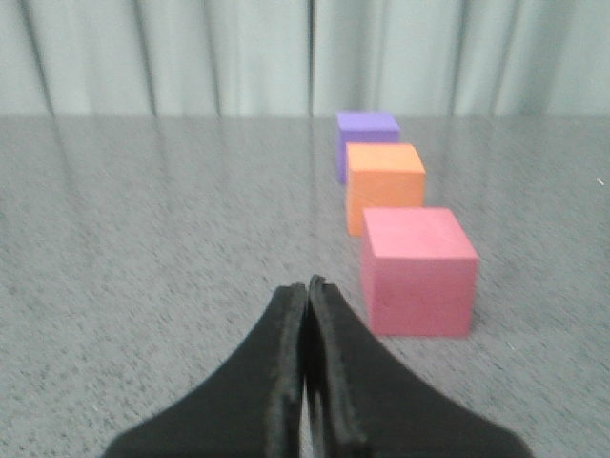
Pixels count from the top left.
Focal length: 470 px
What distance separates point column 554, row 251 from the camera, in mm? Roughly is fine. 383 millimeters
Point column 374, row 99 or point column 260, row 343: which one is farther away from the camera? point column 374, row 99
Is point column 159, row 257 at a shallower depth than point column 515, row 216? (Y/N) Y
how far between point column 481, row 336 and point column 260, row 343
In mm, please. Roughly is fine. 246 millimeters
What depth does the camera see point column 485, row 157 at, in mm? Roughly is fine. 559 millimeters
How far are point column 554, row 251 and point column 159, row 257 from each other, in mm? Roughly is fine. 317 millimeters
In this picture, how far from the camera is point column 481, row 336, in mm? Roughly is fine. 298 millimeters
